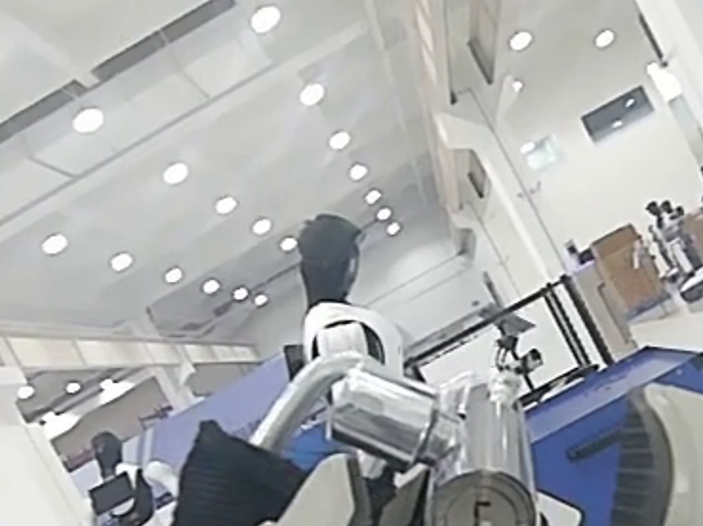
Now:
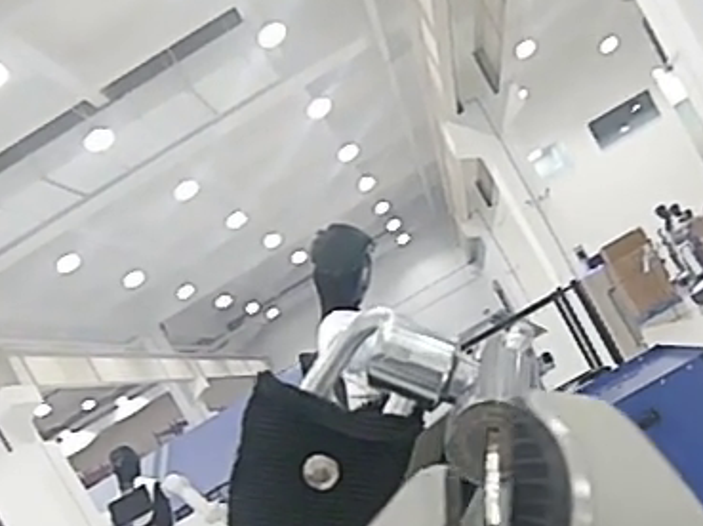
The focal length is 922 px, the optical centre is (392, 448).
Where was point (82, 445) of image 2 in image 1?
[65, 428]
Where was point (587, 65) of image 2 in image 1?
[582, 59]
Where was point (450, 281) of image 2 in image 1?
[439, 272]
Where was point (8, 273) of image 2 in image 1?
out of view
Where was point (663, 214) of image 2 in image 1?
[655, 211]
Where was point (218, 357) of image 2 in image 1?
[204, 342]
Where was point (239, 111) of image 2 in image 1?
[231, 96]
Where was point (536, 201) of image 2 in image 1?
[527, 194]
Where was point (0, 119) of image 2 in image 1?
out of view
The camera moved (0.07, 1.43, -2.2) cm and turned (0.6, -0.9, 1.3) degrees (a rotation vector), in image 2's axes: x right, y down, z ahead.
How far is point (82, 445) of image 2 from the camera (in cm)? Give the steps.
In image 1: (65, 428)
Lens distortion: small
Corrected for the turn = (65, 428) rotated by (-0.6, 0.9, -1.3) degrees = (81, 445)
Parallax in x = 81 - 82 = -1 px, too small to triangulate
Depth: about 619.1 cm
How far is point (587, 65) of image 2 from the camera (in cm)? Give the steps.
In image 1: (582, 59)
Lens distortion: small
Corrected for the turn = (582, 59) rotated by (-0.6, 0.9, -1.3) degrees = (588, 65)
Parallax in x = 588 - 587 = 1 px, too small to triangulate
Depth: about 601.2 cm
